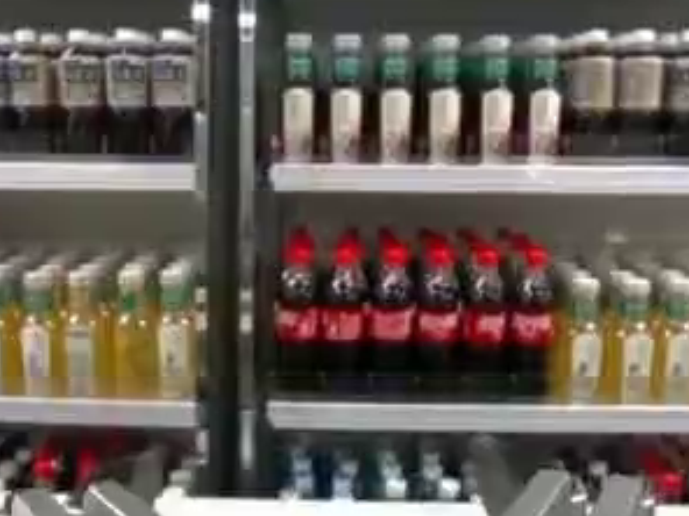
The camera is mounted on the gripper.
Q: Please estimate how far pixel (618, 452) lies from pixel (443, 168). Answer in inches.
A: Roughly 24 inches in a straight line.
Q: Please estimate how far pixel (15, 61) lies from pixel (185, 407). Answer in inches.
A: Roughly 23 inches in a straight line.
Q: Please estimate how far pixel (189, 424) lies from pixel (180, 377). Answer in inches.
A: Roughly 3 inches in a straight line.
